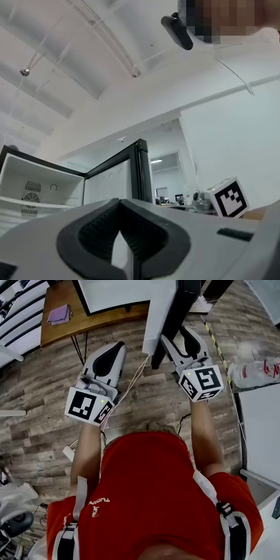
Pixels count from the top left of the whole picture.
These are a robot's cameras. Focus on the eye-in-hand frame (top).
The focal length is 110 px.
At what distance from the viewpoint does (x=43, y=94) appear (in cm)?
248.0

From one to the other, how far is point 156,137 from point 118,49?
288.7cm

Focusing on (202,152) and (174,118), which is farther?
(174,118)

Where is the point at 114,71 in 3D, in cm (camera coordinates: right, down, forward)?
(-55.2, -166.6, 235.8)

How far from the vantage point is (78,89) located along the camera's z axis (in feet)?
8.83

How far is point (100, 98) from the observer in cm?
275.5

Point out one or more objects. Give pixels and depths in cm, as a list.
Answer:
- fridge [31,197]: 35.6 cm

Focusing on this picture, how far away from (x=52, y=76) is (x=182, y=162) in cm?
433.0

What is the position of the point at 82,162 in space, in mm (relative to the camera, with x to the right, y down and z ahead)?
(-2329, 922, 4024)

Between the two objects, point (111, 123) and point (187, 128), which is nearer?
point (187, 128)

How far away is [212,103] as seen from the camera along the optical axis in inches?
55.26

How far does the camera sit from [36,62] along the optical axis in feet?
4.46

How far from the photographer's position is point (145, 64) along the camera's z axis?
7.039 feet

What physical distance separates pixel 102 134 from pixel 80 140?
30.00 inches

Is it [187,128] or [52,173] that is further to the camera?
[187,128]

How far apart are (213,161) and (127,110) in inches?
62.94

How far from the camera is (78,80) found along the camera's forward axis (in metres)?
2.26

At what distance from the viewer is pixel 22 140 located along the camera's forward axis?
12.388 ft
